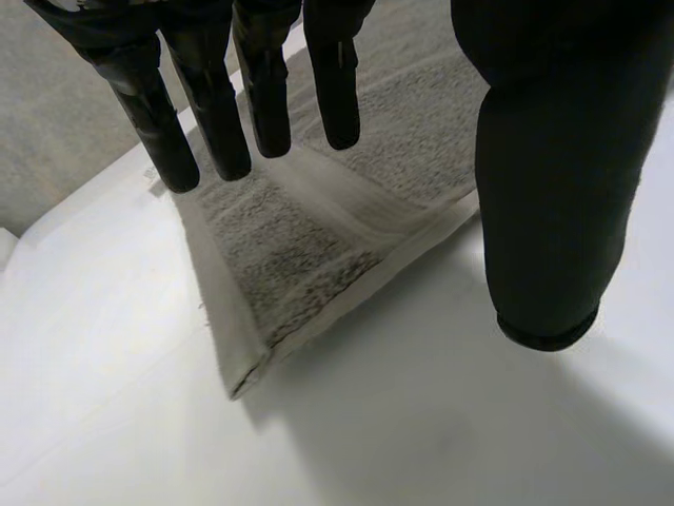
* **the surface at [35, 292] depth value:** 15.9 in
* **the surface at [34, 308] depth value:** 14.6 in
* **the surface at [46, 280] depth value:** 16.1 in
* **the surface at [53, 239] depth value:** 19.9 in
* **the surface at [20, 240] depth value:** 23.3 in
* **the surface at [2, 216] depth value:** 24.1 in
